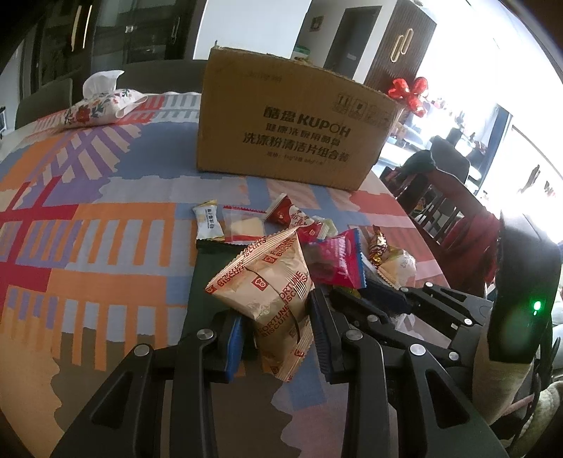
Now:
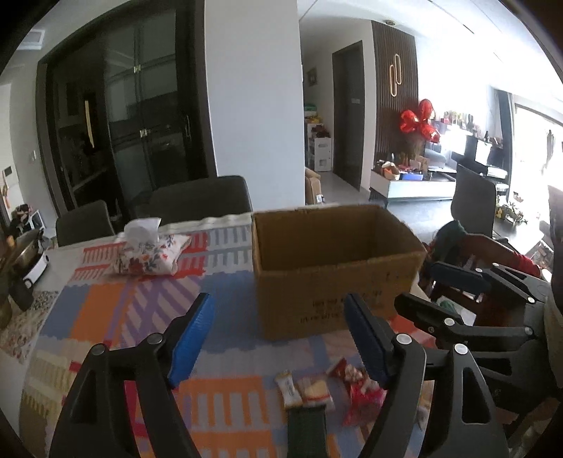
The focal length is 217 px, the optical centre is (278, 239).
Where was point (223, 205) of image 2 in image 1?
[190, 85]
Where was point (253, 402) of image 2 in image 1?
[155, 233]
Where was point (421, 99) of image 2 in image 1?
[418, 76]
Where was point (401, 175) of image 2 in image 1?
hidden
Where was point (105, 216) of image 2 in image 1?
[68, 96]
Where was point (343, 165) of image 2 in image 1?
hidden
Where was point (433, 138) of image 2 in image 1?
[418, 112]
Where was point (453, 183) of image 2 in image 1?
hidden
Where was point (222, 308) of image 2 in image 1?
[156, 143]
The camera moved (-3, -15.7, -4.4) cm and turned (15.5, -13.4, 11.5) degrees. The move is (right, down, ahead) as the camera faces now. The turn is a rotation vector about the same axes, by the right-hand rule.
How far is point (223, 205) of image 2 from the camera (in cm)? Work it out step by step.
In image 1: (190, 85)
Lens distortion: too large to triangulate
Estimated depth ≈ 71.7 cm
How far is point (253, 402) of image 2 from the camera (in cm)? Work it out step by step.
In image 1: (155, 233)
Lens distortion: too large to triangulate
Estimated depth ≈ 23.0 cm
